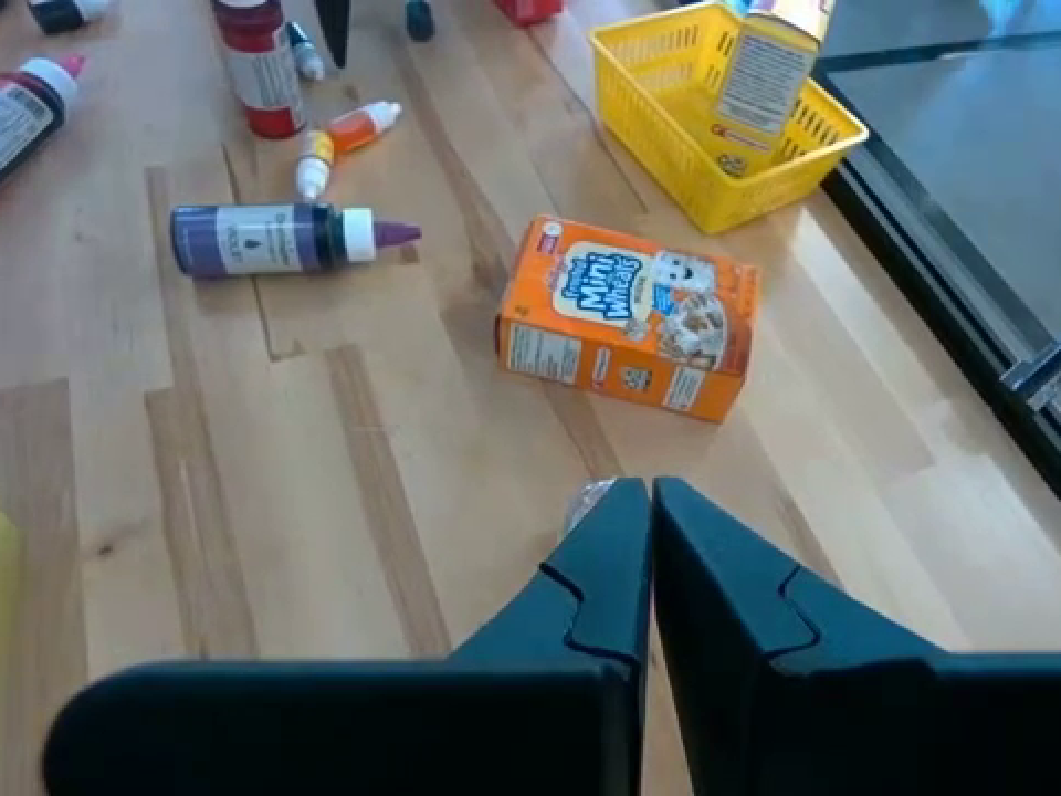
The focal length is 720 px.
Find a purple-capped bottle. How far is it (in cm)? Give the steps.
Pixel: (242, 239)
Edge pixels: (173, 242), (419, 237)
Size in pixels = √((419 - 173)² + (242 - 237)²) = 246 px
True size ≈ 11.8 cm
Depth = focal length × true size / size in pixels = 720 × 11.8 / 246 = 34.5 cm
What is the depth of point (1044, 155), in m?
2.07
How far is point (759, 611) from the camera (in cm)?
6.5
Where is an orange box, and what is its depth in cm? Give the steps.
Pixel: (626, 321)
Edge pixels: (509, 287), (750, 347)
Size in pixels = √((750 - 509)² + (347 - 287)²) = 248 px
True size ≈ 11.9 cm
Depth = focal length × true size / size in pixels = 720 × 11.9 / 248 = 34.5 cm
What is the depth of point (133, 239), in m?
0.38
